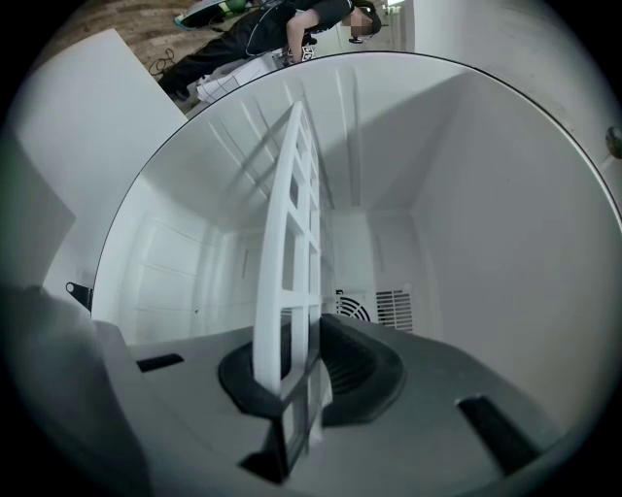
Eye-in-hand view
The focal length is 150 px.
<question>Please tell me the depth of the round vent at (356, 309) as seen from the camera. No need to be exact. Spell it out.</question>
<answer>Eighteen centimetres</answer>
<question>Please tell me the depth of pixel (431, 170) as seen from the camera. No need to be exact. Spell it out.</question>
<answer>Thirteen centimetres</answer>
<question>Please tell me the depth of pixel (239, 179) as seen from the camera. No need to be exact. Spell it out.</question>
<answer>Sixteen centimetres</answer>
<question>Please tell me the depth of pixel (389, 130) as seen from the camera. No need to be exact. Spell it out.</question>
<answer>Eleven centimetres</answer>
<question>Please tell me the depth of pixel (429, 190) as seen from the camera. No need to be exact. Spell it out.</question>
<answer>Fifteen centimetres</answer>
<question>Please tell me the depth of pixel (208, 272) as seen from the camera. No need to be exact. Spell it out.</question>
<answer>Twenty-four centimetres</answer>
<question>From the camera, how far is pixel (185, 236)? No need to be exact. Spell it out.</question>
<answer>Twenty-one centimetres</answer>
